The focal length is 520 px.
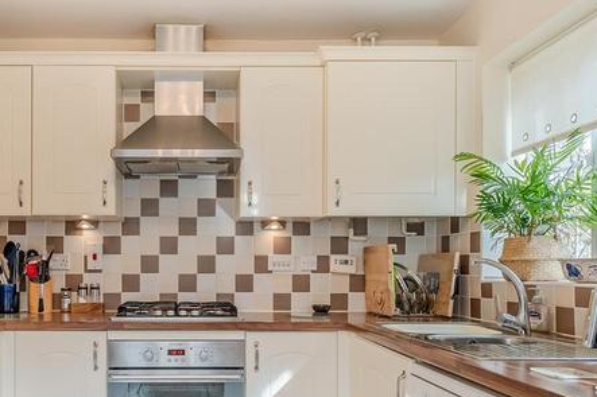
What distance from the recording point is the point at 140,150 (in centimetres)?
245

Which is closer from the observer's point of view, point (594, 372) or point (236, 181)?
point (594, 372)

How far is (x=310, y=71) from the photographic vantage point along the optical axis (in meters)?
2.85

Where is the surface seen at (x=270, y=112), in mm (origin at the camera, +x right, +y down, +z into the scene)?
(-185, -427, 2778)

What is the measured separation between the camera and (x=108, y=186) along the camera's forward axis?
2545mm

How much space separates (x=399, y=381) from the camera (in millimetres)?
1856

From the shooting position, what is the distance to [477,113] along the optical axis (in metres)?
2.90

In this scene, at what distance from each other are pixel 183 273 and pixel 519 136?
1.81 m

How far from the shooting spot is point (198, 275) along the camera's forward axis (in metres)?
2.88

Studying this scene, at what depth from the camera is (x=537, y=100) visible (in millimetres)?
2620

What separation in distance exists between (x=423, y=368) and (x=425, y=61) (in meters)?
1.74

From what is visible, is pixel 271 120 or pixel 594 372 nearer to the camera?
pixel 594 372

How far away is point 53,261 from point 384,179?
1859mm

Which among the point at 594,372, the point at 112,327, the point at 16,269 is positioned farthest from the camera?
the point at 16,269

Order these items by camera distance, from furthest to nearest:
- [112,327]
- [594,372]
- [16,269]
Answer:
[16,269]
[112,327]
[594,372]

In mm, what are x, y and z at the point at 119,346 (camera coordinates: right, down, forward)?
(-834, 685, 2191)

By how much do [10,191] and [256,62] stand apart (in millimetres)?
1438

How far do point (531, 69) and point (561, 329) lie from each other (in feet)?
3.89

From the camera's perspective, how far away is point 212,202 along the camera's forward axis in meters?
2.96

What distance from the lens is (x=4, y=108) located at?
2.47 meters

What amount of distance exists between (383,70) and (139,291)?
1.74 metres

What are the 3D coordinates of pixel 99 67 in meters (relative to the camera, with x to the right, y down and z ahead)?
(-1.05, -0.67, 2.61)

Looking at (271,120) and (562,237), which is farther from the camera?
(271,120)
